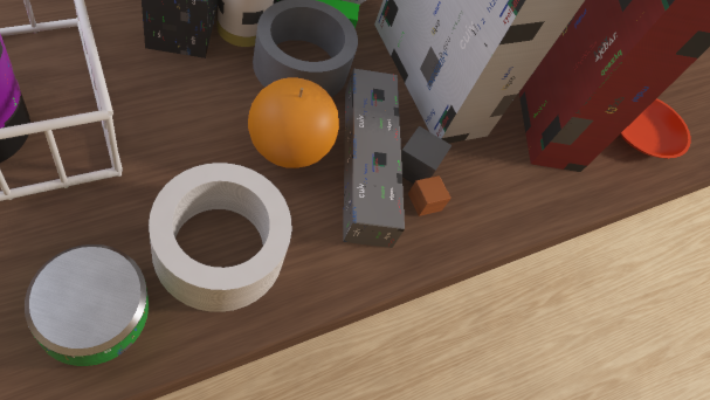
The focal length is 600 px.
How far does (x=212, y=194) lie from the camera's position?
0.495m

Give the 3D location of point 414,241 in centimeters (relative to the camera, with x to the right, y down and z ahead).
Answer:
(5.3, 3.7, 55.1)

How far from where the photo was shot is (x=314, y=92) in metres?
0.514

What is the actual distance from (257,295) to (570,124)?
32.7 centimetres

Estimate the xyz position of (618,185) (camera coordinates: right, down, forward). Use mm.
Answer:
(268, -16, 643)

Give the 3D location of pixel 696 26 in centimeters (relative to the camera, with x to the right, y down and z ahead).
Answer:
(25.4, -13.1, 46.8)

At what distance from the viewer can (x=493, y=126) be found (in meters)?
0.621

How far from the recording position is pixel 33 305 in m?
0.408

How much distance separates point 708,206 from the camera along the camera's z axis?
1.829 m

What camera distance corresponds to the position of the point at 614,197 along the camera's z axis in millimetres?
634

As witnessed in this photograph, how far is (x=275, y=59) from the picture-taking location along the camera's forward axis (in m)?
0.559

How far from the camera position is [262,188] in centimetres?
48.5

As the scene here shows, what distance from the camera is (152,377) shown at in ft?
1.440
